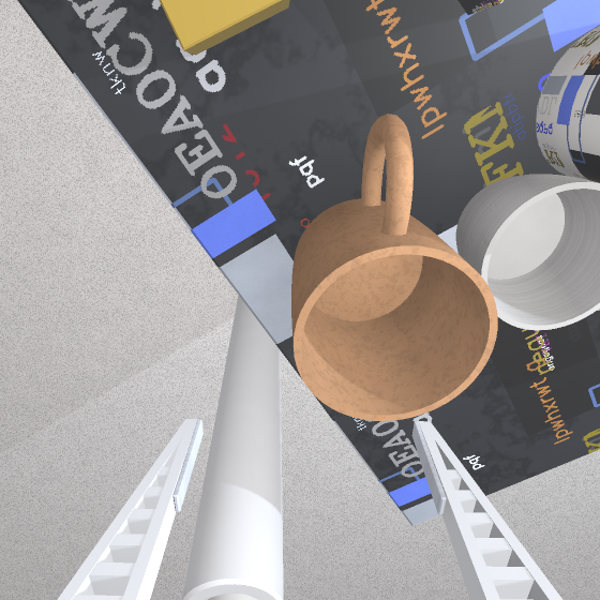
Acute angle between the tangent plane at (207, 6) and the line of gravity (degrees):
90
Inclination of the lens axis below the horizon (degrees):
63
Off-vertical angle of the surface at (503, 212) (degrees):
1
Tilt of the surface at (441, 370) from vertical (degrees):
0
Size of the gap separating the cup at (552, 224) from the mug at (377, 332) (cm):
0.7
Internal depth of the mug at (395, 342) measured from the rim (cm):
8.1
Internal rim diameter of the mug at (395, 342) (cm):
7.7
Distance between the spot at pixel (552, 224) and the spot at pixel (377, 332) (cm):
11.3
